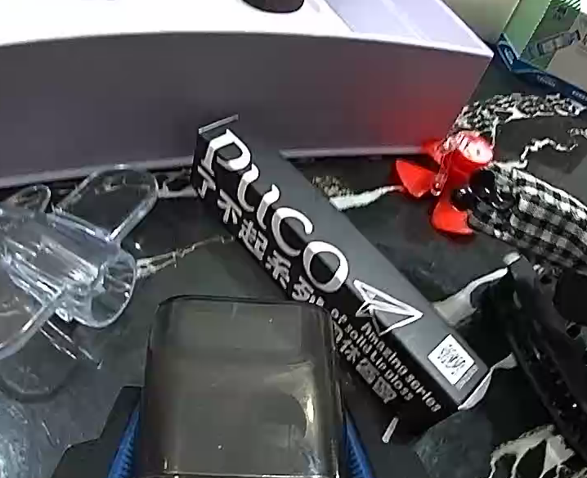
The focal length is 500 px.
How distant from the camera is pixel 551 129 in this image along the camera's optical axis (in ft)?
0.980

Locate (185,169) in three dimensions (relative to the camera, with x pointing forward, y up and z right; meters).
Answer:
(0.185, 0.026, -0.040)

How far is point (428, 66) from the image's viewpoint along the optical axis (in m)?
0.187

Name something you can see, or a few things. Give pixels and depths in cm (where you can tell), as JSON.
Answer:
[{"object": "smoky see-through case", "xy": [243, 398]}, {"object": "open white box", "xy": [190, 103], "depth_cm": 16.3}, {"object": "clear plastic plane", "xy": [51, 259]}, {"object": "long black PUCO box", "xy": [320, 275], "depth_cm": 14.5}, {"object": "black-and-white checked hair tie", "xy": [549, 218]}, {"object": "red flower toy", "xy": [451, 177]}]

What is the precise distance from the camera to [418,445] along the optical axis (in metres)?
0.142

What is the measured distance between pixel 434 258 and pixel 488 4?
24.4 cm

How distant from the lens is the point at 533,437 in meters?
0.155

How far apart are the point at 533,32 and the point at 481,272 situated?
0.718ft

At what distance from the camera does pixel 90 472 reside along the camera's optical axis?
7.9cm

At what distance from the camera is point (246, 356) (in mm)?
102

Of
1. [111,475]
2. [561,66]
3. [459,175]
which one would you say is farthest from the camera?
[561,66]

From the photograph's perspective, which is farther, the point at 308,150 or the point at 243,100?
the point at 308,150

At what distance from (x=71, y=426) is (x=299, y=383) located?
0.066 meters

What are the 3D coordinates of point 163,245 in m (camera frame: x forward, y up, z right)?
(0.162, -0.002, -0.043)

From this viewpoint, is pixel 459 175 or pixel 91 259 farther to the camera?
pixel 459 175

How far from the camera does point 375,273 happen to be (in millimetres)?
144

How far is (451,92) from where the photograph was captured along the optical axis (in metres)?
0.205

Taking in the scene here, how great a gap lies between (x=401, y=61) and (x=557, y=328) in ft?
0.374
